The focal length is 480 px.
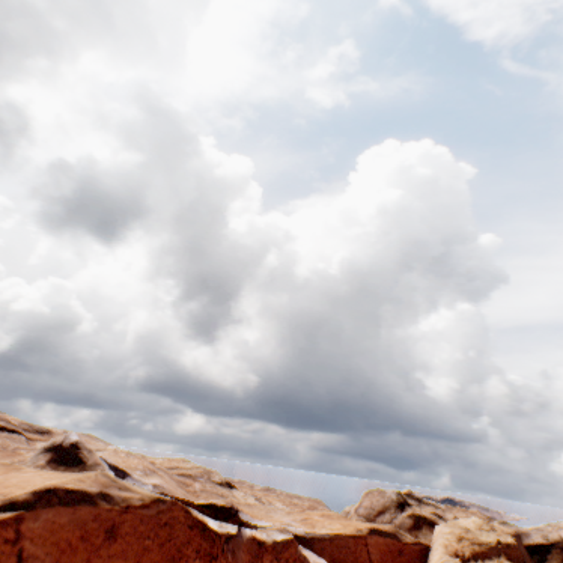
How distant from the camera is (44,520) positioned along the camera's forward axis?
10.7 meters

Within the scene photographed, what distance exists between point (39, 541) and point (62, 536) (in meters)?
0.57

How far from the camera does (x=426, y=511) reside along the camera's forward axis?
58.3 m

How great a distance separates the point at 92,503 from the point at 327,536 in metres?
27.0

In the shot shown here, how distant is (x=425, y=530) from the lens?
51.3m

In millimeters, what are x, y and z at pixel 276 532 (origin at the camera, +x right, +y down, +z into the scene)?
(-418, 10432, 21481)

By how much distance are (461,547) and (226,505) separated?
17.6 meters

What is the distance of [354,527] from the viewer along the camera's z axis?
38109 millimetres

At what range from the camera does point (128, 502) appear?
13058 mm

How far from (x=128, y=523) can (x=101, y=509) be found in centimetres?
93

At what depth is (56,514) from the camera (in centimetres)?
1099

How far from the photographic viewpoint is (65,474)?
1406 cm

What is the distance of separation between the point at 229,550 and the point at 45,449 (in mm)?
16896

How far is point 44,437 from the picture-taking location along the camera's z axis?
57.9m

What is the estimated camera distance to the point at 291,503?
6832 centimetres

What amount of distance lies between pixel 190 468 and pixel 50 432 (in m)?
22.5

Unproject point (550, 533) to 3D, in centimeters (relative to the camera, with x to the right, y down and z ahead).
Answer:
(2334, 2202, 4761)

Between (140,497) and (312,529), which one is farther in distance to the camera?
(312,529)

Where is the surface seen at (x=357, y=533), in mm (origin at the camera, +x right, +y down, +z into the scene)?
(5061, 17744, 36930)
